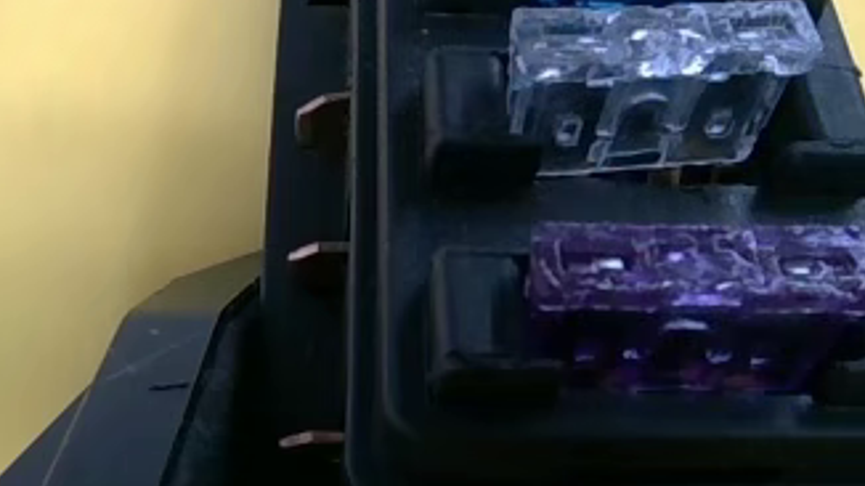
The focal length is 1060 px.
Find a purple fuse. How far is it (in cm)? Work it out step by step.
Position in the image: (646, 306)
Edge pixels: (703, 391), (705, 227)
Size in pixels = sqrt((705 - 703)**2 + (391 - 227)**2) = 164 px
True size ~ 1.0 cm
Depth = focal length * true size / size in pixels = 1060 * 1.0 / 164 = 6.5 cm
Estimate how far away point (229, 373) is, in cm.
7.2
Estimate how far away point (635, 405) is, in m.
0.065
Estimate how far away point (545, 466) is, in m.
0.065
